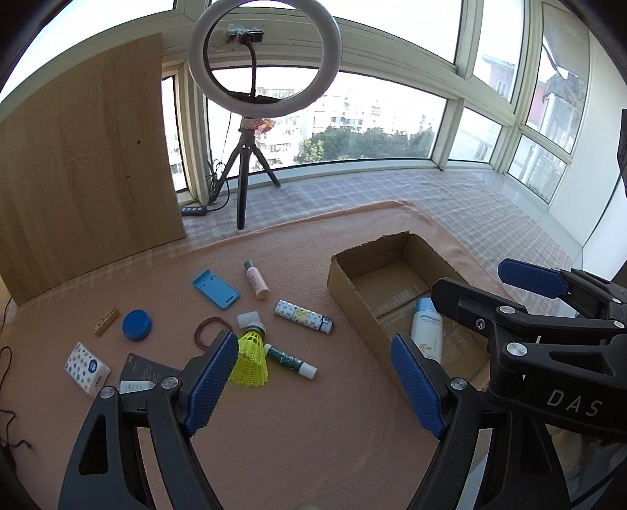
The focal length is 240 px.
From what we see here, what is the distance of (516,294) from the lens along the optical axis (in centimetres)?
41.7

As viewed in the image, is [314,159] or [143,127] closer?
[143,127]

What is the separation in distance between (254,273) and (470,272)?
440 mm

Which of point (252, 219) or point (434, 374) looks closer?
point (434, 374)

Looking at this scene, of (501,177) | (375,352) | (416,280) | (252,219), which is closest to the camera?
(375,352)

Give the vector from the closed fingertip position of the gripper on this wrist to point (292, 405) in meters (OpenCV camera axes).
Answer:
(-0.026, 0.133, 0.123)

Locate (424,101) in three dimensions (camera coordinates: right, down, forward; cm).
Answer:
(39.6, -59.2, 65.6)

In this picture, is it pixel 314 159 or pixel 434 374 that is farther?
pixel 314 159

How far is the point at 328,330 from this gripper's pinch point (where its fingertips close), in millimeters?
204

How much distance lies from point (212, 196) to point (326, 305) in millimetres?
378

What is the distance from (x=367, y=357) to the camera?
306 millimetres

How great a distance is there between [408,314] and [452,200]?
0.556m

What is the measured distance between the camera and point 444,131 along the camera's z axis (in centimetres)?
77.3

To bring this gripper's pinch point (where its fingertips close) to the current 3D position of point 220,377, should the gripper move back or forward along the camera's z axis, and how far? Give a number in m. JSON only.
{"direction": "back", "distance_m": 0.045}

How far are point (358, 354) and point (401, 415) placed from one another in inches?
4.15

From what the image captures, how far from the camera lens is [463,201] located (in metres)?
0.708

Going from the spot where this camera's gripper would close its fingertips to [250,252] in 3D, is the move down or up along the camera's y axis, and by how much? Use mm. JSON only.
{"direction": "up", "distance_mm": 57}

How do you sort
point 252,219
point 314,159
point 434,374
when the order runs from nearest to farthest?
point 434,374 < point 252,219 < point 314,159

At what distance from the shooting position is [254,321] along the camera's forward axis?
1.027 ft

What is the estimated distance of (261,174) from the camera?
609 millimetres

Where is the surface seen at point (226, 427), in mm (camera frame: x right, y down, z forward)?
(-102, 188, 220)

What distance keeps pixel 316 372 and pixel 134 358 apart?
0.861 ft

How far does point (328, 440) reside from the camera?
0.224 m

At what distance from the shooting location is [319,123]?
595 mm

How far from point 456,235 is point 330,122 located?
0.469 m

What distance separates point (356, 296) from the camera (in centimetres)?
30.1

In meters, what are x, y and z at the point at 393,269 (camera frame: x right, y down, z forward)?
(0.141, 0.008, 0.413)
